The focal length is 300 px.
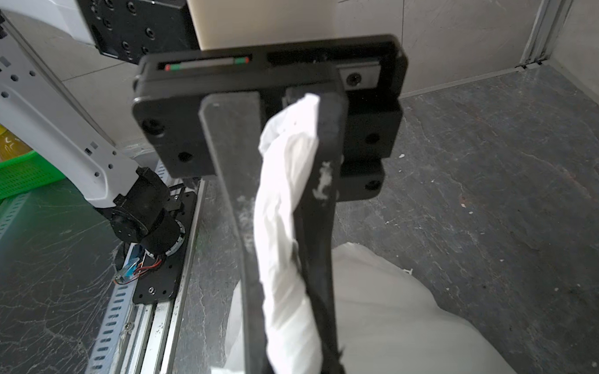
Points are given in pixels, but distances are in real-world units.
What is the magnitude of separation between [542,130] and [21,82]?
0.707m

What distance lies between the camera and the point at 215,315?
16.54 inches

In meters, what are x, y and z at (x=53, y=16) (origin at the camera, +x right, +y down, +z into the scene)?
(-0.161, -0.104, 0.192)

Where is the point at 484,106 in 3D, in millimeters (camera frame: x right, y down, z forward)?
(341, -139, 541)

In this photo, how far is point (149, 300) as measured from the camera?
0.448 m

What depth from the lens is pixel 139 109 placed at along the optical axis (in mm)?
91

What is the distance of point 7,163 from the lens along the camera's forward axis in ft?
2.045

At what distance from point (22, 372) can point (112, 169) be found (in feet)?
1.041

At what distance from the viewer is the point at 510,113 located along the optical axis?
0.517 metres

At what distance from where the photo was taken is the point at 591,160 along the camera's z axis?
1.402 feet

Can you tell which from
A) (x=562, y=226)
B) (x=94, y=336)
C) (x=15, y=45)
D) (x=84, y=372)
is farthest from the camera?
(x=94, y=336)

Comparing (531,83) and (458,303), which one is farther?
(531,83)

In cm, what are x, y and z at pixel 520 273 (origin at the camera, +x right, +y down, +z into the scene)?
(27.1, 9.9, 36.1)

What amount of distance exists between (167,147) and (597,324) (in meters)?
0.446

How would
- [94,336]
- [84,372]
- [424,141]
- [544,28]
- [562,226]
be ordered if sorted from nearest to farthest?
[562,226], [84,372], [94,336], [424,141], [544,28]

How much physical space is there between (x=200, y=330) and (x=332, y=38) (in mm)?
414

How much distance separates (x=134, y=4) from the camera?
0.163 meters

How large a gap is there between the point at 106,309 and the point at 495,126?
698 millimetres

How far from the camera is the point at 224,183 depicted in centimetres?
8.6

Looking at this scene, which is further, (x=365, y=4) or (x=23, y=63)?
(x=365, y=4)

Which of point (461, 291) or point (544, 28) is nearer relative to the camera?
point (461, 291)

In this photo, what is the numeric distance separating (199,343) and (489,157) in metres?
0.508

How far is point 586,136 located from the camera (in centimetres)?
45.3
